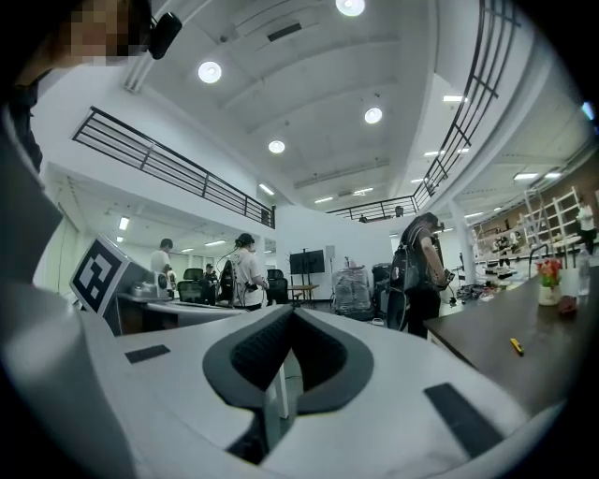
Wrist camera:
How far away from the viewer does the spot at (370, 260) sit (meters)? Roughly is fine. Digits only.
3.93

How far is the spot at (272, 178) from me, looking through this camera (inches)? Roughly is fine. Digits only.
230

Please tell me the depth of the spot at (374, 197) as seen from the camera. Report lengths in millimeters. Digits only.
8428

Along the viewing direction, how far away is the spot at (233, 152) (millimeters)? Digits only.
3928

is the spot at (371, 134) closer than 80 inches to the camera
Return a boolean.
False

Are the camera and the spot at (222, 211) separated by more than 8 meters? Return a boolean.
False

